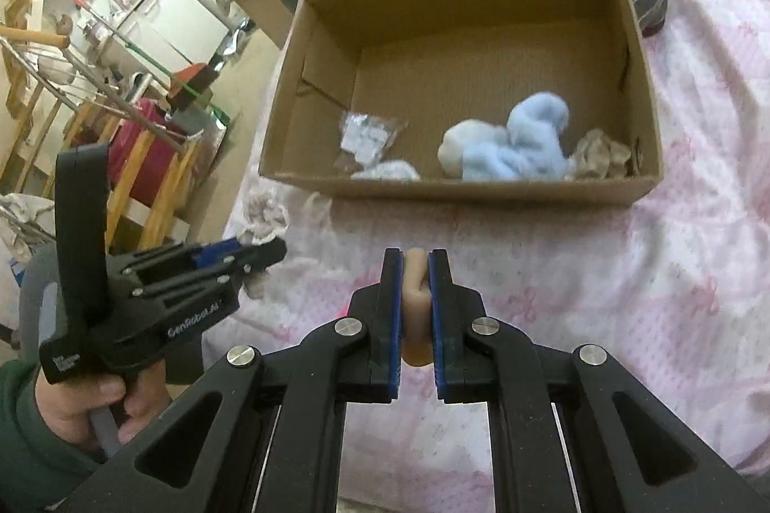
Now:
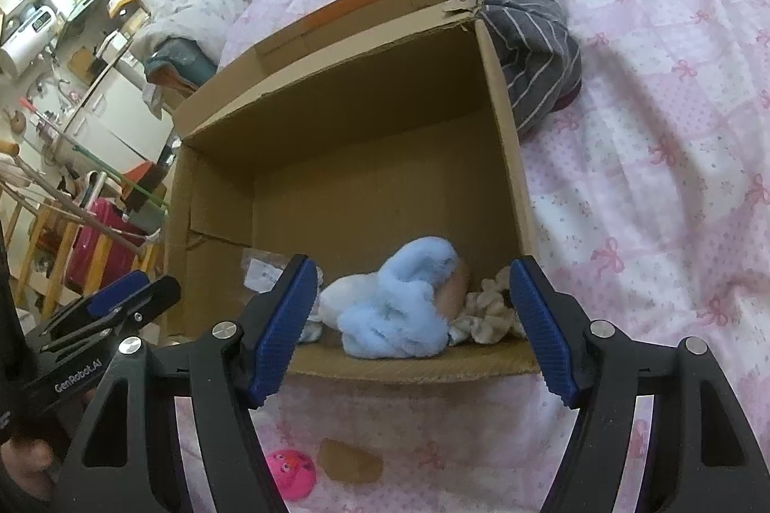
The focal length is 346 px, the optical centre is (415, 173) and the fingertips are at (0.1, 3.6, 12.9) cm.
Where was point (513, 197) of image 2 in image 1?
[635, 70]
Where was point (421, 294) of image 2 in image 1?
[552, 129]
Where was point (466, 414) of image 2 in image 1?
[566, 260]
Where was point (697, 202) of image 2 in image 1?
[751, 125]
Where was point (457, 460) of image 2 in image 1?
[551, 308]
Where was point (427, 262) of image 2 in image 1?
[551, 110]
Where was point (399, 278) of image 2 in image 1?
[530, 117]
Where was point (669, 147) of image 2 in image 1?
[732, 79]
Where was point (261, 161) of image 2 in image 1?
[376, 31]
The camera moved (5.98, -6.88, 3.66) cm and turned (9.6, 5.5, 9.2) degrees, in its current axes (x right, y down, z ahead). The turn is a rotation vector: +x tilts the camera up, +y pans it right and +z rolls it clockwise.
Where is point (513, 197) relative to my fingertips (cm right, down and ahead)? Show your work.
In image 1: (635, 70)
Lens distortion: too large to triangulate
Depth: about 14.1 cm
Right of the camera = (x - centre x) * depth / focal length = (513 - 415) * 14.1 / 346 = 4.0 cm
Down from the camera = (y - centre y) * depth / focal length = (197 - 173) * 14.1 / 346 = 1.0 cm
From the fingertips = (right, down, depth) - fingertips = (4.0, 1.0, 14.1) - (0.1, 3.6, 12.9) = (3.9, -2.6, 1.2) cm
Between the fingers? no
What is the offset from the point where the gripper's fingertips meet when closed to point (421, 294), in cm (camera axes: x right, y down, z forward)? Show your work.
In image 1: (552, 129)
Lens distortion: too large to triangulate
Depth: about 17.5 cm
Right of the camera: about 0.3 cm
Down from the camera: about 6.4 cm
From the fingertips = (right, down, depth) - fingertips = (0.3, 6.4, 17.5) - (0.1, 3.6, 12.9) = (0.2, 2.8, 4.6) cm
Between the fingers? no
